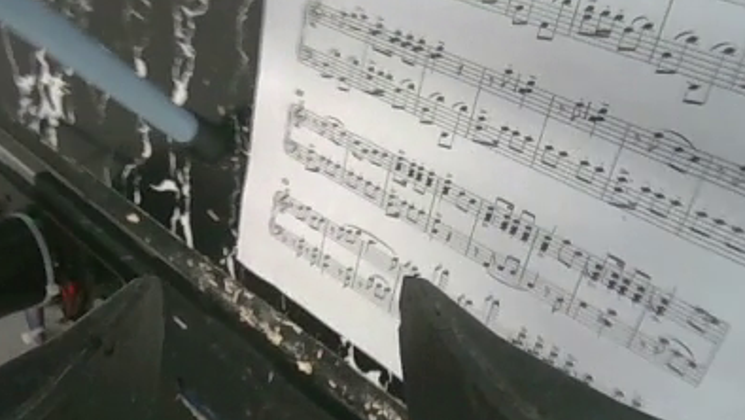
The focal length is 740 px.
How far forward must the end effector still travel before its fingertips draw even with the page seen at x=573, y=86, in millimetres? Approx. 85 millimetres.
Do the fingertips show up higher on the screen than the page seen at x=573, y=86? No.
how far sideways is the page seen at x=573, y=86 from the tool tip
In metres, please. Roughly 0.085 metres right.
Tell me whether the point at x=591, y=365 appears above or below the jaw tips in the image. The point at x=591, y=365 appears below the jaw tips in the image.
